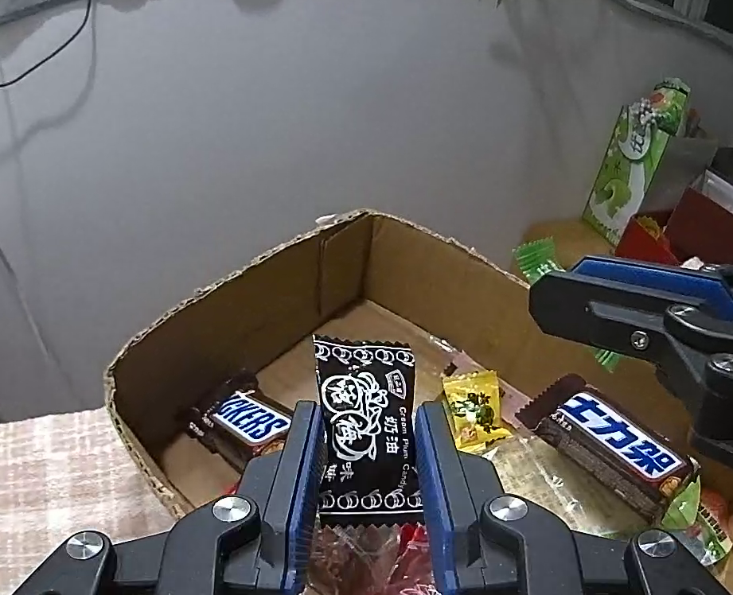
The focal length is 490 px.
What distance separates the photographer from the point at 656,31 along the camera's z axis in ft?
2.059

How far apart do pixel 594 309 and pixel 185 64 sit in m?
0.498

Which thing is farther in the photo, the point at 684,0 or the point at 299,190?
the point at 684,0

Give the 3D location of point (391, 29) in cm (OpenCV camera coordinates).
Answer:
(3.0, -31.5, 51.6)

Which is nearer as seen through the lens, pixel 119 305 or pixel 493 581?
pixel 493 581

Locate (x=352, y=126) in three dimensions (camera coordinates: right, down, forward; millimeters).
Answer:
(-17, -214, 586)

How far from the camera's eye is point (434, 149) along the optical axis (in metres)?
0.654

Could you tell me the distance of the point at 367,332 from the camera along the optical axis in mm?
266

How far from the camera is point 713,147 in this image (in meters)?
0.713

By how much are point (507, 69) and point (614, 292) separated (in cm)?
59.2

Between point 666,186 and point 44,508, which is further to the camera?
point 666,186

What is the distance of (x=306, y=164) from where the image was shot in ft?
1.971

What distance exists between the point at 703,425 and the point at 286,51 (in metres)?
0.540

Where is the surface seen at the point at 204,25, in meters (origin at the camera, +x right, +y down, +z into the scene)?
(-0.172, -0.287, 0.441)

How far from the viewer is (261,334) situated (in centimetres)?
23.1

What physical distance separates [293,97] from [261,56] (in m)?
0.065

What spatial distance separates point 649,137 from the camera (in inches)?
26.92

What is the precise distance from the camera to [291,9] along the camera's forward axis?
46.2cm

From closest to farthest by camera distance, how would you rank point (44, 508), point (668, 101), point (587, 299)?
point (587, 299) → point (44, 508) → point (668, 101)

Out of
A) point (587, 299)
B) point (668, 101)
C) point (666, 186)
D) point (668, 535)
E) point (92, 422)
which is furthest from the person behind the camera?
point (666, 186)

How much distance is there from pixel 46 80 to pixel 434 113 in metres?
0.484

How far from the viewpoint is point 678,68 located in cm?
69.5
